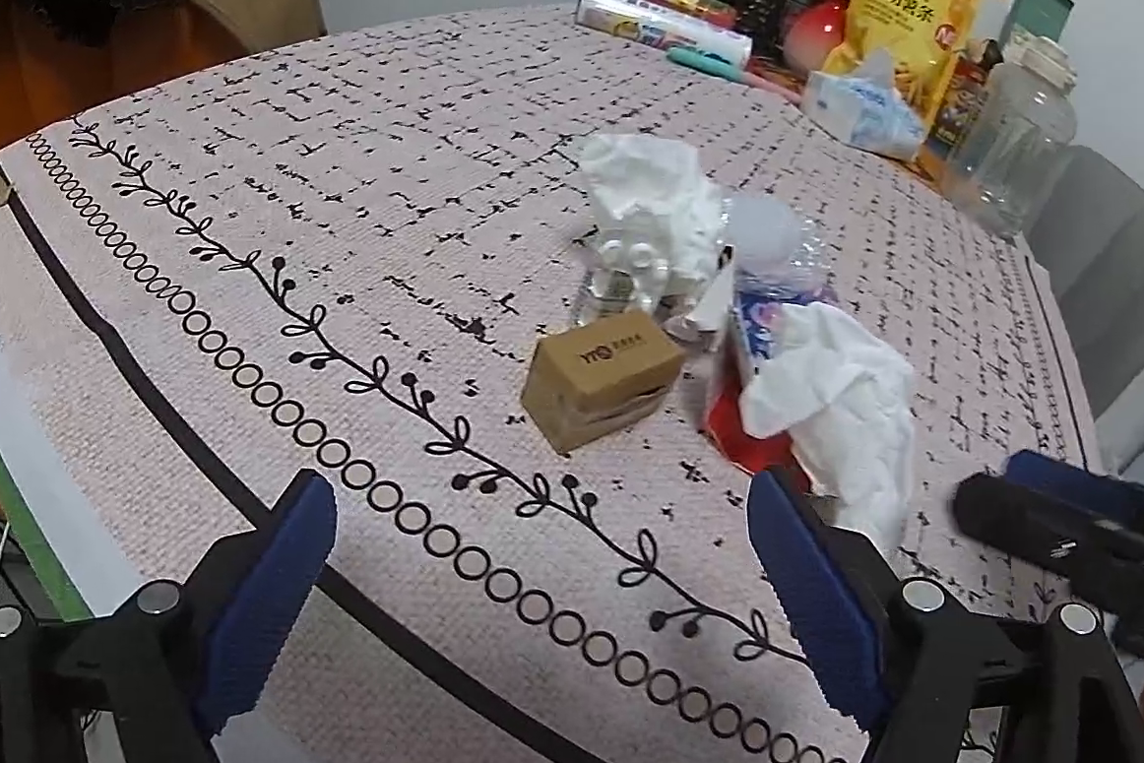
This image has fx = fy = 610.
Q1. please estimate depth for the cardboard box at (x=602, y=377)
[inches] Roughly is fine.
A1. 7 inches

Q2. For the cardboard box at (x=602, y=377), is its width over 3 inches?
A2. no

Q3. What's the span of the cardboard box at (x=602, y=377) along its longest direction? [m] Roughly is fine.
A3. 0.06 meters

